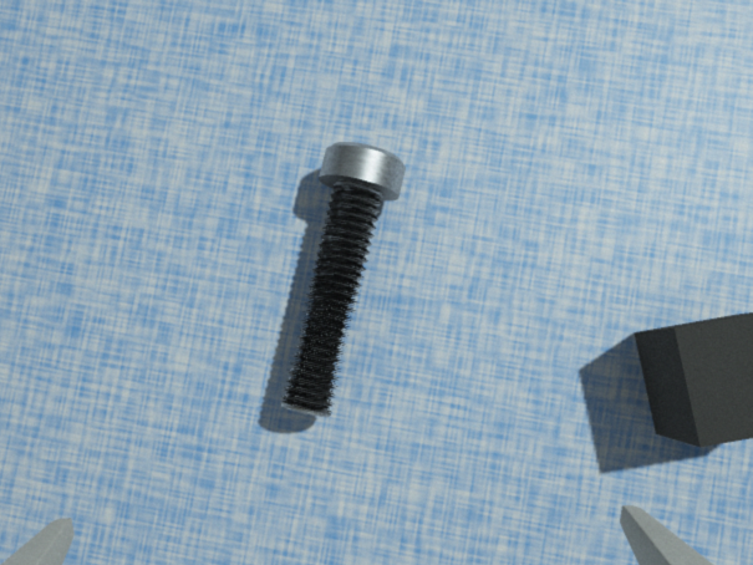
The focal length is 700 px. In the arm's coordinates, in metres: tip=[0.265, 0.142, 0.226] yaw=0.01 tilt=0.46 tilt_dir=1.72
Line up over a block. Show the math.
Block: pixel (700, 378)
Going straight down, the gripper lands at: (371, 439)
Gap right in the image ~ 0.109 m
Gap up in the image ~ 0.023 m
Image right, in the arm's axes = (cos(yaw), sin(yaw)) = (cos(0.01), sin(0.01)) = (1.000, 0.010)
Image up, in the arm's axes = (-sin(yaw), cos(yaw)) = (-0.010, 1.000)
Move = gap right * image right + gap up * image up = 0.109 * (1.000, 0.010) + 0.023 * (-0.010, 1.000) = (0.109, 0.024) m
Target = tip + move = (0.265, 0.142) + (0.109, 0.024) = (0.374, 0.166) m
Length of the move = sqrt(0.109**2 + 0.024**2) = 0.112 m
Already lined up (within 0.02 m)? 0.112 >= 0.02, so no
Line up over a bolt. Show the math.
Bolt: pixel (340, 265)
Going straight down, the gripper lands at: (371, 439)
Gap right in the image ~ -0.008 m
Gap up in the image ~ 0.065 m
Image right, in the arm's axes = (cos(yaw), sin(yaw)) = (cos(0.01), sin(0.01)) = (1.000, 0.010)
Image up, in the arm's axes = (-sin(yaw), cos(yaw)) = (-0.010, 1.000)
Move = gap right * image right + gap up * image up = -0.008 * (1.000, 0.010) + 0.065 * (-0.010, 1.000) = (-0.009, 0.065) m
Target = tip + move = (0.265, 0.142) + (-0.009, 0.065) = (0.256, 0.207) m
Length of the move = sqrt((-0.009)**2 + 0.065**2) = 0.066 m
Already lined up (within 0.02 m)? 0.066 >= 0.02, so no
